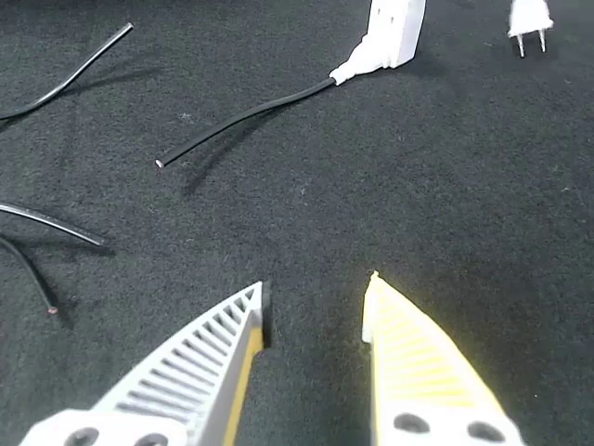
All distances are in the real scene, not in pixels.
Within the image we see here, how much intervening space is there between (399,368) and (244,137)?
18.2cm

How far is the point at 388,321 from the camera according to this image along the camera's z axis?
111 millimetres

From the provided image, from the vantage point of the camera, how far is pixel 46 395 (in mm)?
173

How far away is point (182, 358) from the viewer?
96 millimetres

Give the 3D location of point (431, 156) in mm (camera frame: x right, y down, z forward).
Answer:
(82, -35, 239)

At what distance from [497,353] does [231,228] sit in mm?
134

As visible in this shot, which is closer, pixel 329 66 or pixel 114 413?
pixel 114 413

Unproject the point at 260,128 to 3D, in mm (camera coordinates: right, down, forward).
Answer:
(-16, -54, 253)

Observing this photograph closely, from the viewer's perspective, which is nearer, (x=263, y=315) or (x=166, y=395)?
(x=166, y=395)

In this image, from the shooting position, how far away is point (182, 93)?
27.0cm

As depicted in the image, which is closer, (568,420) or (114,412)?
(114,412)

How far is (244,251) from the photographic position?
0.208 meters

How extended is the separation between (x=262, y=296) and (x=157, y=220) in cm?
11.6

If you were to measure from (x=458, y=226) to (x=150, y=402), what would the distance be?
6.96 inches

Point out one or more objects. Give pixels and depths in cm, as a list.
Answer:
- socket (393,32): 26.2 cm

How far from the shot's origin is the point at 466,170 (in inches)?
9.19

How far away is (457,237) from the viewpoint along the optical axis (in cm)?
21.1

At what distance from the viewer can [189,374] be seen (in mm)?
90
